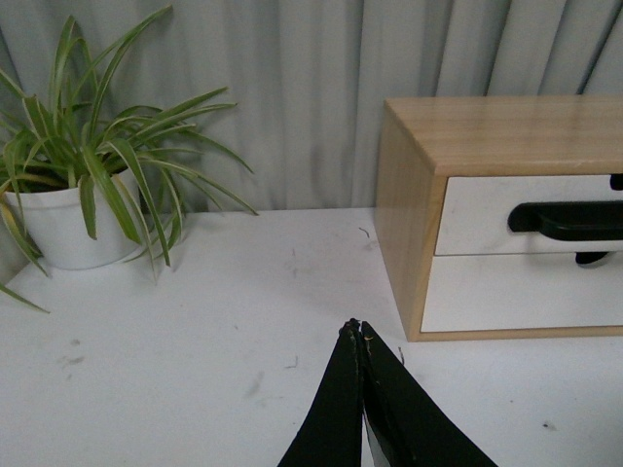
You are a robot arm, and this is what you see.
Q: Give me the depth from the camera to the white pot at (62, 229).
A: It's roughly 0.495 m from the lens.
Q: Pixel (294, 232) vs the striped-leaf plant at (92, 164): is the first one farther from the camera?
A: Yes.
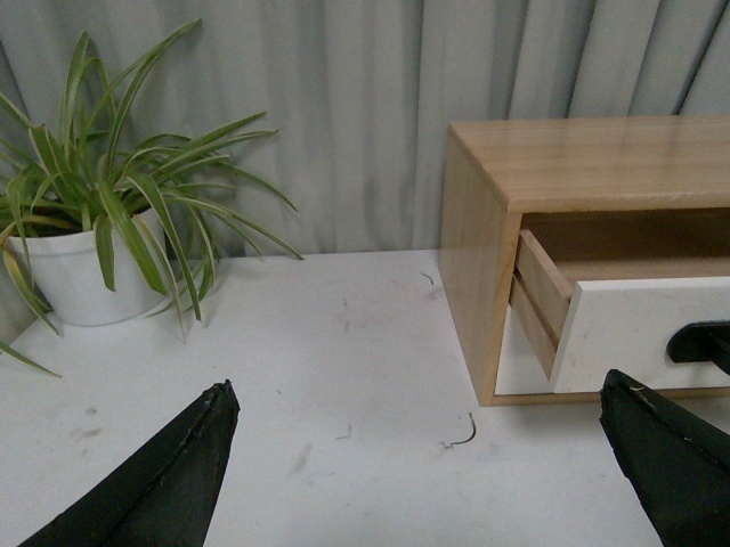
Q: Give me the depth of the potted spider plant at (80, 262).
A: It's roughly 0.486 m from the lens.
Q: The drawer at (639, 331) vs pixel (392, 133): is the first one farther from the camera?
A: No.
